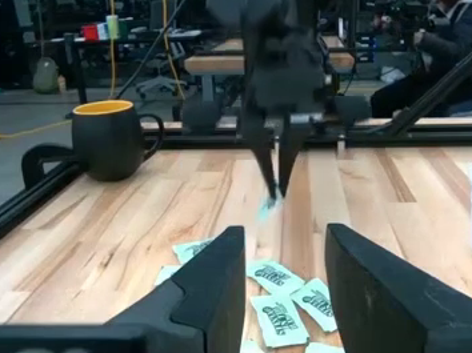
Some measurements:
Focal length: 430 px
### distance from camera to the green-and-white packet located at x=283, y=329? Answer in a sentence.
It's 338 mm away.

### Set the gripper width for the green-and-white packet located at x=283, y=329: how wide is it? Tell me briefly.
Looks like 31 mm.

### Could you tell me how far apart the green-and-white packet located at x=283, y=329 and the pale packet located at x=275, y=277 really are? Tell me briefly.
roughly 70 mm

